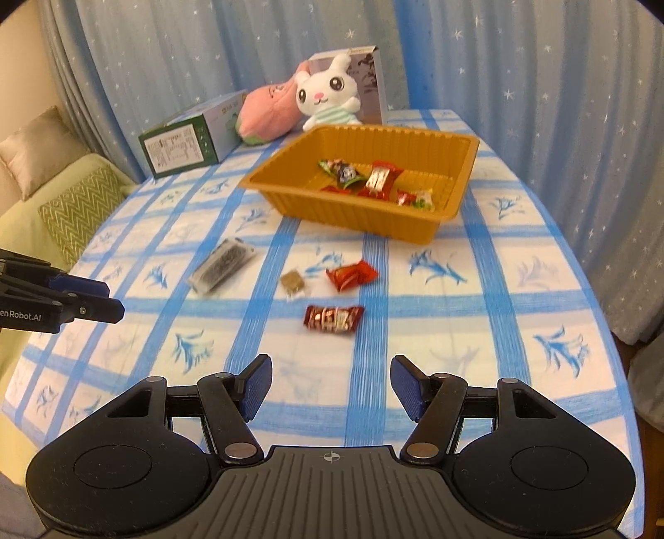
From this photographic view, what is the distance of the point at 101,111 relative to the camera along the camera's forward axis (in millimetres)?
1008

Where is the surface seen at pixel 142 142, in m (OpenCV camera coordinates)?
(-0.451, -0.349, 0.589)

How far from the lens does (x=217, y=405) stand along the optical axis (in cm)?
7.4

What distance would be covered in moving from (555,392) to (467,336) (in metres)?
0.094

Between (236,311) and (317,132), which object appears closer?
(236,311)

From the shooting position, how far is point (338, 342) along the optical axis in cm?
26.8

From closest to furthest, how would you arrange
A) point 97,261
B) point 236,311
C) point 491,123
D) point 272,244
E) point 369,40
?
point 236,311 < point 272,244 < point 97,261 < point 369,40 < point 491,123

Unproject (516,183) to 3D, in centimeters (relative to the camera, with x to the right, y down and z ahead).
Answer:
(27.9, -15.5, 38.9)

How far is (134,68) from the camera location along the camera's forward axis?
850mm

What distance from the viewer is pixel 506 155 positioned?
69.6 cm

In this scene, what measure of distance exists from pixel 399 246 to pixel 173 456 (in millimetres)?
318

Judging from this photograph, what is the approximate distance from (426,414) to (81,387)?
0.392 meters

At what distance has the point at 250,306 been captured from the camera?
0.318 m

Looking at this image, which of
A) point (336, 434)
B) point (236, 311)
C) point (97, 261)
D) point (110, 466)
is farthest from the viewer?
point (97, 261)

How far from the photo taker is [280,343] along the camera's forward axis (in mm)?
278

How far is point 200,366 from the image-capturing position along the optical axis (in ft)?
0.897

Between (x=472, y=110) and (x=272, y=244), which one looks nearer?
(x=272, y=244)

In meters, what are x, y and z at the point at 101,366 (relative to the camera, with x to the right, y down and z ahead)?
(-0.274, 0.096, 0.290)

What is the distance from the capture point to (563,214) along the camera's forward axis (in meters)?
0.739

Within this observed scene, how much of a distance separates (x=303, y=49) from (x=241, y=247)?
2.366ft

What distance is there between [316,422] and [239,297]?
167 mm

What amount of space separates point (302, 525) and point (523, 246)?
35.8 cm
